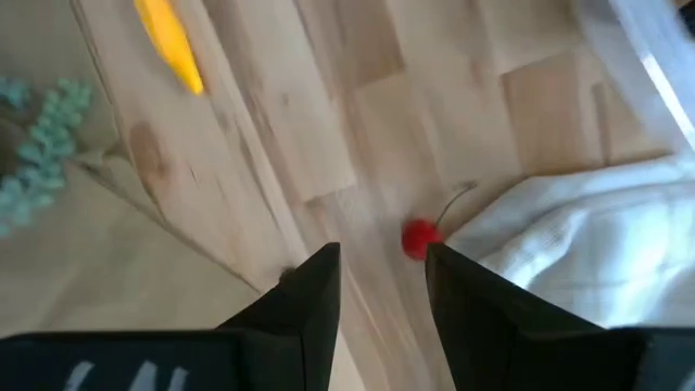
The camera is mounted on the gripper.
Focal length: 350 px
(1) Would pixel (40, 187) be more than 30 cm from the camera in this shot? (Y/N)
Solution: N.
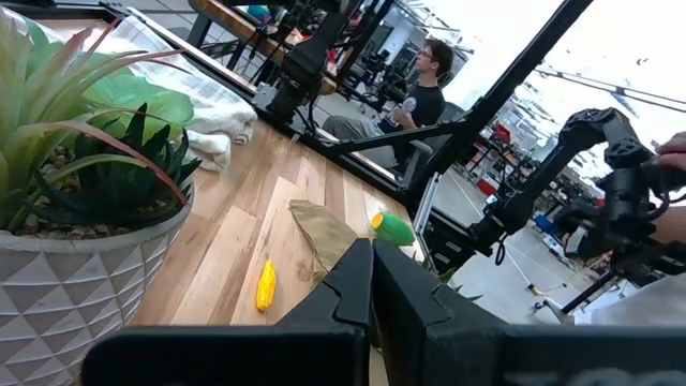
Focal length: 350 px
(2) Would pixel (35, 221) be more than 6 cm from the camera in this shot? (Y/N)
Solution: Y.
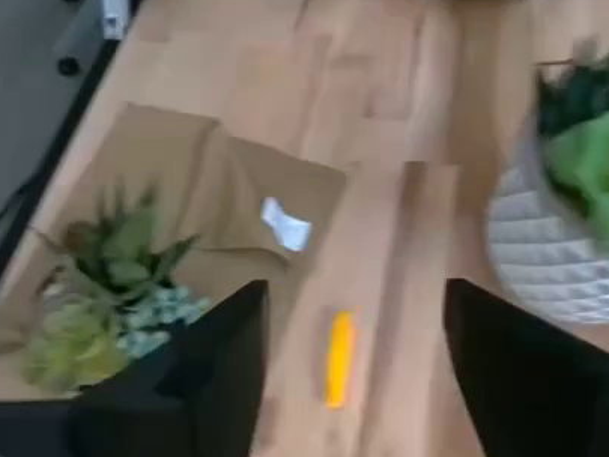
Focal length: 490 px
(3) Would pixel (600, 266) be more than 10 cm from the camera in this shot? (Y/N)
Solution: Y.
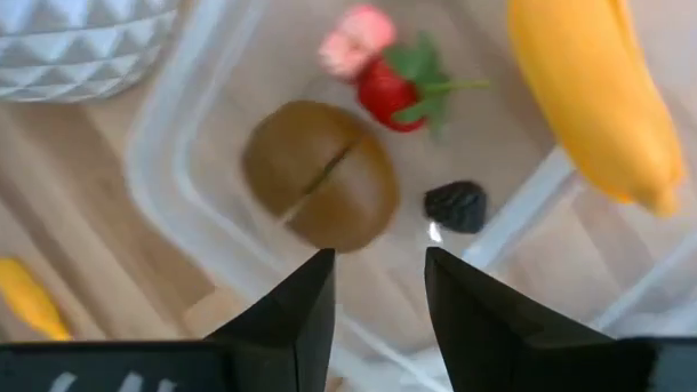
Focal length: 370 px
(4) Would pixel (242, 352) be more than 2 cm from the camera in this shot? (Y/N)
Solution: Y.
